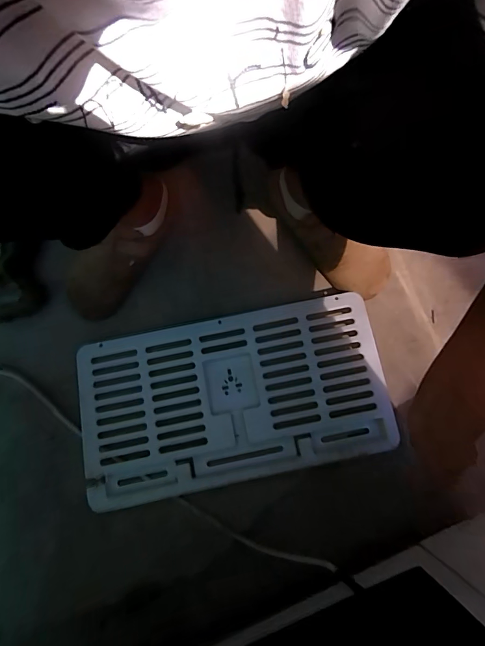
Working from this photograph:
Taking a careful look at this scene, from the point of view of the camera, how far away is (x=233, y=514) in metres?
0.514

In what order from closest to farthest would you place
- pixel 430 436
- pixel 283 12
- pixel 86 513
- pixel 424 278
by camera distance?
pixel 283 12 < pixel 430 436 < pixel 86 513 < pixel 424 278

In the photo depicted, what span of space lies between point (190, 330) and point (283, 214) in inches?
9.45

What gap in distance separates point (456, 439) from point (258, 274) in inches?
14.50

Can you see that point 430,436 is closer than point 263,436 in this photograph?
Yes

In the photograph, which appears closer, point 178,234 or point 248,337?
point 248,337

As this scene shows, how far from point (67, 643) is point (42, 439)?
0.255 m

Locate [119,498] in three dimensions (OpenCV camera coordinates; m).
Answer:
(-0.166, 0.236, 0.516)

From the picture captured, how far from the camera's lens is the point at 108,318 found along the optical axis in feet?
1.890

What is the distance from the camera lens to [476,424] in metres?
0.314

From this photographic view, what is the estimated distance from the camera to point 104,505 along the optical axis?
50.8cm

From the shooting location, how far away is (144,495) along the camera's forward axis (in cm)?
51.9

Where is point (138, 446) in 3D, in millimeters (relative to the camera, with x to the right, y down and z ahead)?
(-144, 170, 529)

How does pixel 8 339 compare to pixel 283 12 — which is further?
pixel 8 339

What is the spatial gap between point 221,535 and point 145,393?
220 mm

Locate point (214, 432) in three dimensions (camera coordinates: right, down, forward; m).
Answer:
(-0.039, 0.153, 0.535)

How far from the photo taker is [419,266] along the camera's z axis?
2.017 feet

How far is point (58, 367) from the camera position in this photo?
561mm

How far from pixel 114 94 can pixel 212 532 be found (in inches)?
20.46

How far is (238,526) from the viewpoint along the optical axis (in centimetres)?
50.7

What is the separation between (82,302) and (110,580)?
0.387 m

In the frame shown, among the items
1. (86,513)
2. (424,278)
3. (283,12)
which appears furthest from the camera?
(424,278)

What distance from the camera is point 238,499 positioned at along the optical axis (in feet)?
1.724
